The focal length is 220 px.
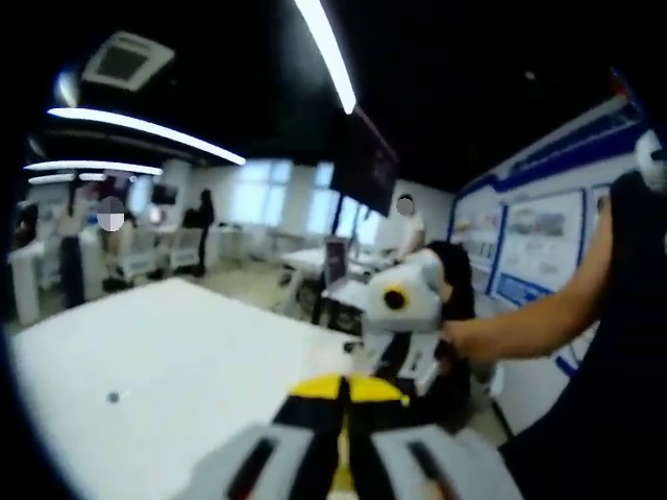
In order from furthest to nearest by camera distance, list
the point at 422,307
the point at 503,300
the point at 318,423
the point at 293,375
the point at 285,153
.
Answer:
the point at 285,153, the point at 503,300, the point at 293,375, the point at 422,307, the point at 318,423

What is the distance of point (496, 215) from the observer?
81.73 inches

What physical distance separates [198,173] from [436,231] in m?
6.064

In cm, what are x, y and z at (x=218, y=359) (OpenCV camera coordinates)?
(-34.1, 23.8, 48.2)

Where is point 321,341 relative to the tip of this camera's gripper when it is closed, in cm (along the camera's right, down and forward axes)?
(-7.7, 18.8, 59.7)

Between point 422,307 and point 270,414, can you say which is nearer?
point 422,307

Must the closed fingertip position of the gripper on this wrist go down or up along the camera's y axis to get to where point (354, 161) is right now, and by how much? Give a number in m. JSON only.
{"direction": "up", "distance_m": 0.461}

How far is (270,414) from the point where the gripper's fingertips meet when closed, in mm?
377

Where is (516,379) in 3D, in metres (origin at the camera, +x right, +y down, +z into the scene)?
(1.244, 0.782, 1.063)

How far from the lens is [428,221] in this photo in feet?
13.694

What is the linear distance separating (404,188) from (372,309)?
4.495 metres

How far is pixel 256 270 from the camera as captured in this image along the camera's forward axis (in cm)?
409.9

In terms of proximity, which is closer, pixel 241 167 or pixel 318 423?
pixel 318 423

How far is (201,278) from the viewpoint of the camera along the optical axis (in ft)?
9.721

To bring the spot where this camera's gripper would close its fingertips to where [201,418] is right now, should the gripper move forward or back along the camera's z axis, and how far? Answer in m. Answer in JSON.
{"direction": "forward", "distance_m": 0.161}

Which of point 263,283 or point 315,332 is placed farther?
point 263,283

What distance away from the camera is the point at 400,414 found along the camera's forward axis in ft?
0.216

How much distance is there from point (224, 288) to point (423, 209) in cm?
393.8

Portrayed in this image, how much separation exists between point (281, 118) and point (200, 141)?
1682 millimetres

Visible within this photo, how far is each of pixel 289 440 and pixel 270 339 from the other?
0.667 m

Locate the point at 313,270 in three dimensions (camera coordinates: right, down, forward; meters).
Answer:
(-0.302, -0.013, 2.075)

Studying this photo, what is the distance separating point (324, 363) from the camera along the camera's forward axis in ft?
1.966

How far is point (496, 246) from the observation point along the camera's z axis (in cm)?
197.6

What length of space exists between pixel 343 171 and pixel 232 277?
333.0 cm

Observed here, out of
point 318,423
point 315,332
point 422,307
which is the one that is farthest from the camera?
point 315,332

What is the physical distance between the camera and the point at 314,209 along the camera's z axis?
172.65 inches

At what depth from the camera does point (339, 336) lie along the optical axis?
2.529ft
